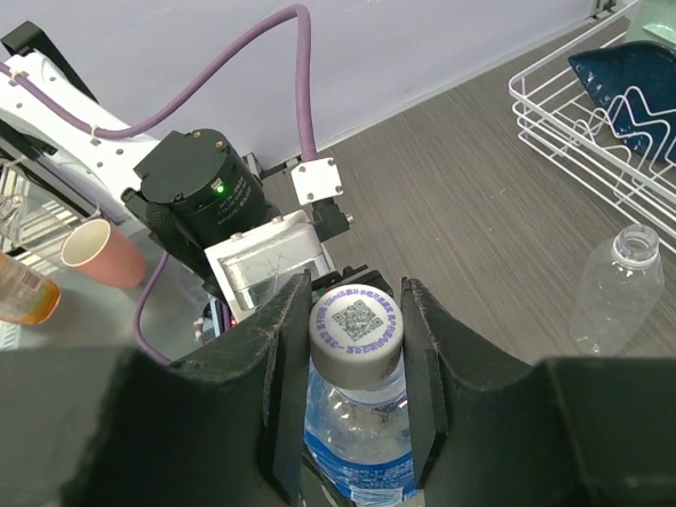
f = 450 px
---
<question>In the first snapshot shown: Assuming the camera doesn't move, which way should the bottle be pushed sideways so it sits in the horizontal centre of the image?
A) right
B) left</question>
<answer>B</answer>
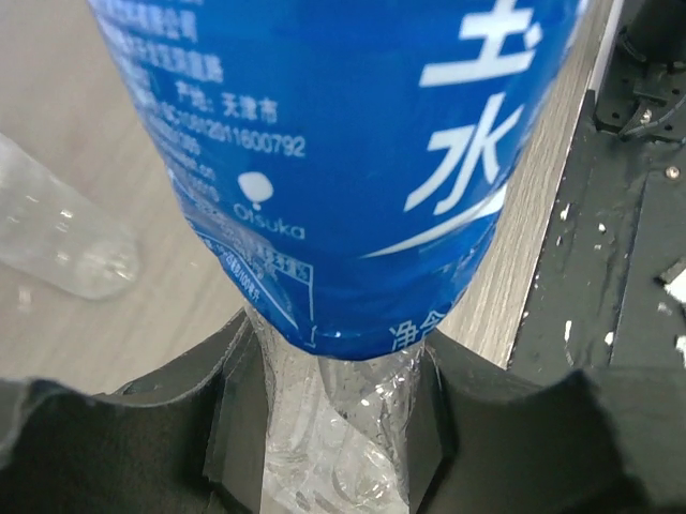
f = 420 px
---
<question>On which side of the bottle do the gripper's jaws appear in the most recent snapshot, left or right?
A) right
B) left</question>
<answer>A</answer>
